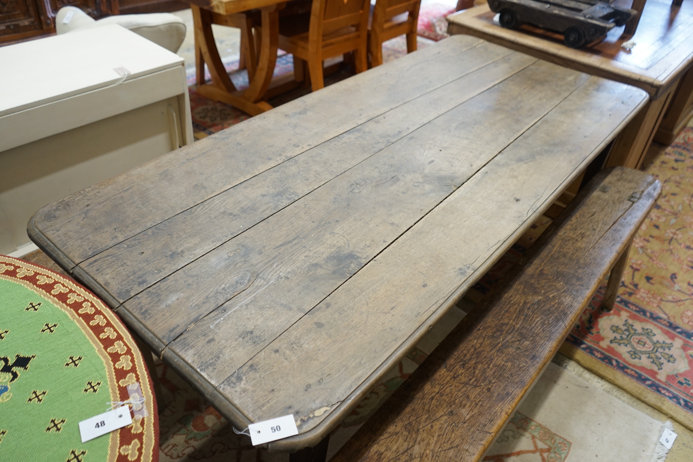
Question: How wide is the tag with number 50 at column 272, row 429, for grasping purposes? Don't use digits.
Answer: Three centimetres.

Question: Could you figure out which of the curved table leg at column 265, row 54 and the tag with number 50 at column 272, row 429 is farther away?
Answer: The curved table leg.

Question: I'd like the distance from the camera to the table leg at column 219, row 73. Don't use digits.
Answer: Three hundred twenty-three centimetres.

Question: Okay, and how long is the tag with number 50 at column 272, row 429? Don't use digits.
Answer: Seven centimetres.

